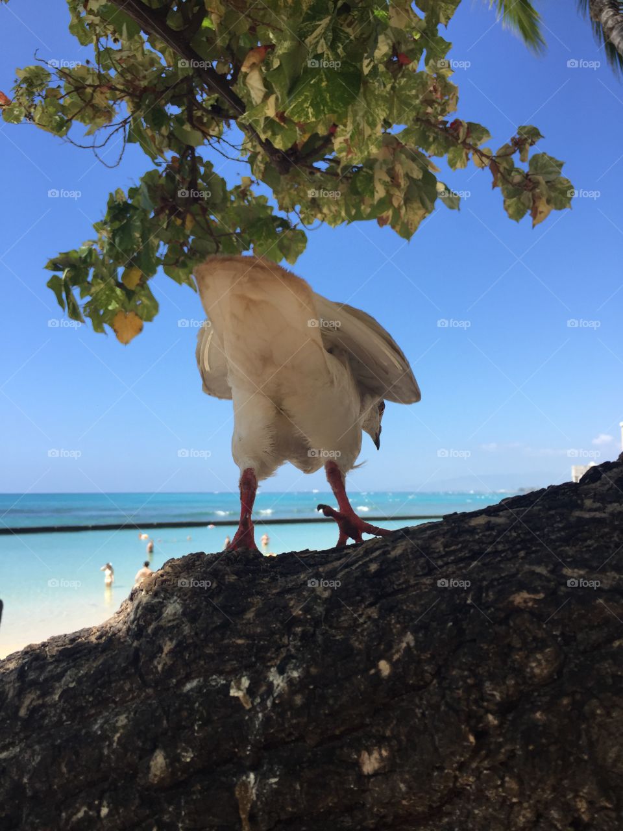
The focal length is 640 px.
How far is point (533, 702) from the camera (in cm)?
18.2
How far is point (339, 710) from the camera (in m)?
0.192
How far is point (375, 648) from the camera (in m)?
0.199
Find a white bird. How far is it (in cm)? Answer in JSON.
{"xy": [294, 378], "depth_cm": 38.1}
